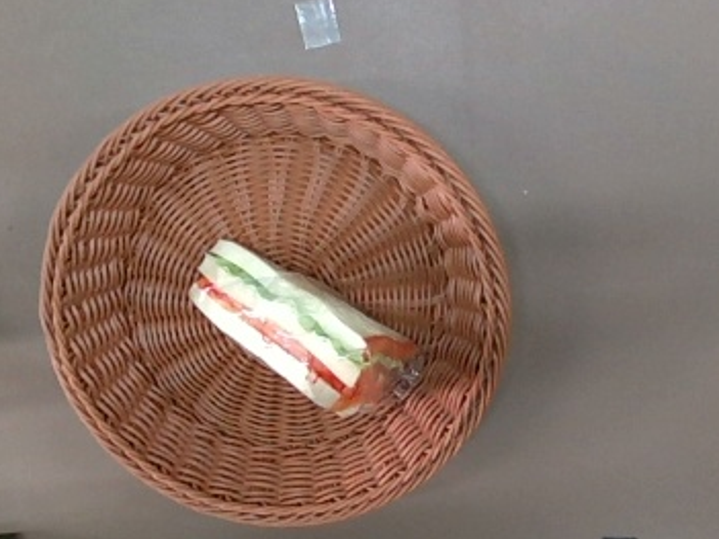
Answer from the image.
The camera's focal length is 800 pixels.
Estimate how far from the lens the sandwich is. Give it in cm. 46.3 centimetres
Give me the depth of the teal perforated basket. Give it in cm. Not in view
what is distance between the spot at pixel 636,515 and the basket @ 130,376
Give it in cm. 38.0 centimetres
